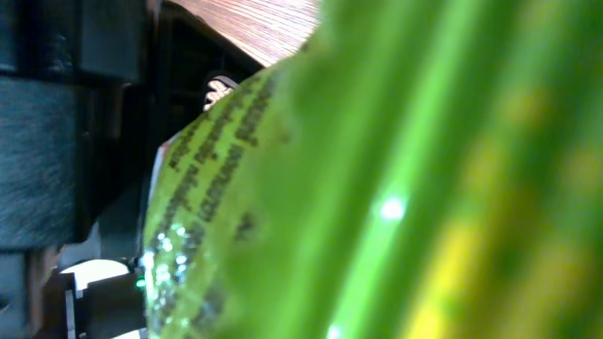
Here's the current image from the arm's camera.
(1) What's the depth to the spot at (105, 282)? In centimetres, please. Number only.
Solution: 31.7
(2) What's the depth to the spot at (103, 285)? In centimetres, please. Number only.
Solution: 31.3
(3) What's the depth to the spot at (115, 314)? In centimetres, please. Number only.
Solution: 29.9
(4) What's the depth to the spot at (131, 291)? In centimetres, please. Number only.
Solution: 32.1
(5) What's the depth to the spot at (270, 62)? In centimetres, please. Number only.
Solution: 17.2
